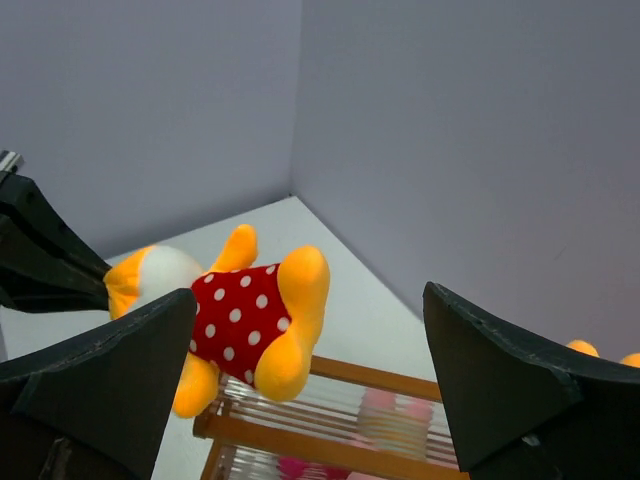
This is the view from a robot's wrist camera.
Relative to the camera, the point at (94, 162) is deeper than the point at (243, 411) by 36.0 centimetres.
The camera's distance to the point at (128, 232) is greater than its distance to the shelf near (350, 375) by 46.8 centimetres.
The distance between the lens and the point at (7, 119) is 61.7 centimetres.
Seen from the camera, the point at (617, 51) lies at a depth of 42.1 centimetres.
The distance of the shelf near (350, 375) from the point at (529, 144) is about 39.0 centimetres.
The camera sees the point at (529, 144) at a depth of 53.2 centimetres.
